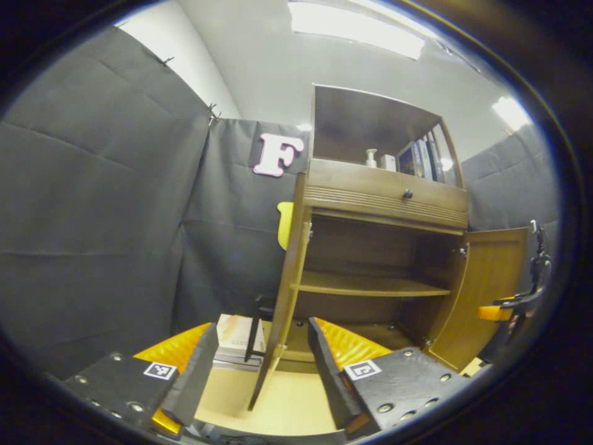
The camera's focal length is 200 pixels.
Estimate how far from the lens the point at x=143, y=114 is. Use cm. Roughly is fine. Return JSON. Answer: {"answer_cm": 54}
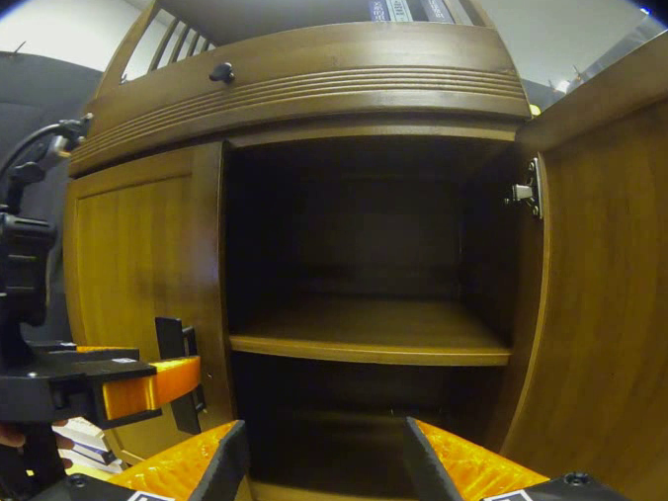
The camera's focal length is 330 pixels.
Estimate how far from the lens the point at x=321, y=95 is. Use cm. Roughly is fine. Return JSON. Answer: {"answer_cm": 26}
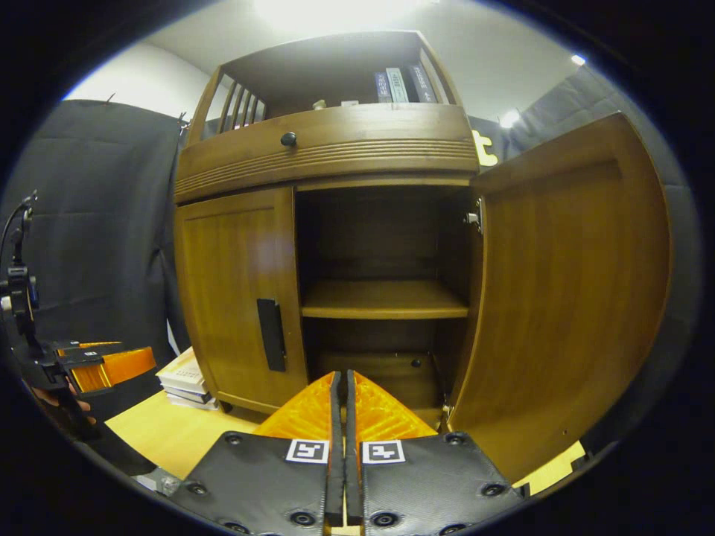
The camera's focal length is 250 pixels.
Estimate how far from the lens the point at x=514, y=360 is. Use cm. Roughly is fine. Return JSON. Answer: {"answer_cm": 21}
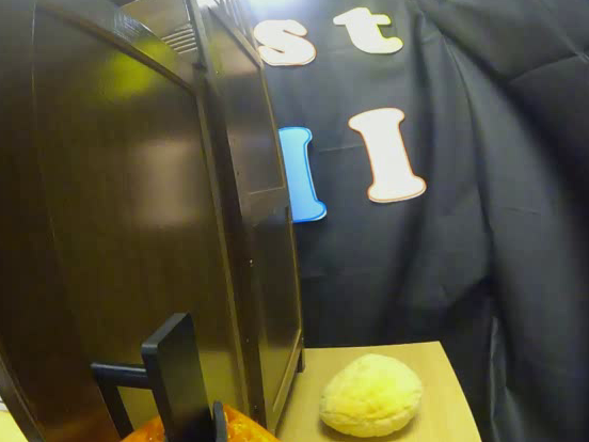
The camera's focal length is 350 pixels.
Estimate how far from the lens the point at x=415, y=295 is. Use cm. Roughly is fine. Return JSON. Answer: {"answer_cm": 98}
